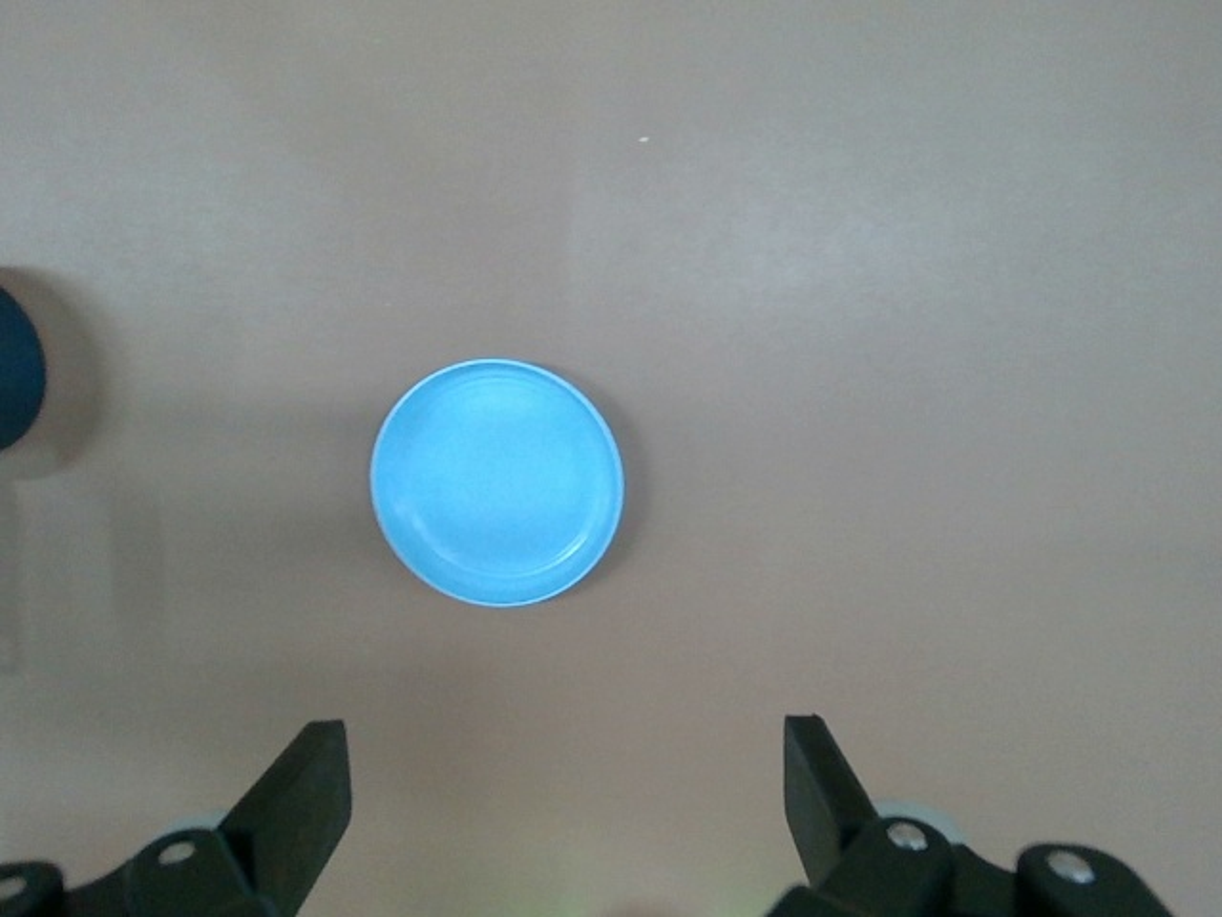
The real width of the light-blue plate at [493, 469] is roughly 19.9 centimeters.
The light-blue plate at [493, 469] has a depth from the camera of 59.2 centimeters.
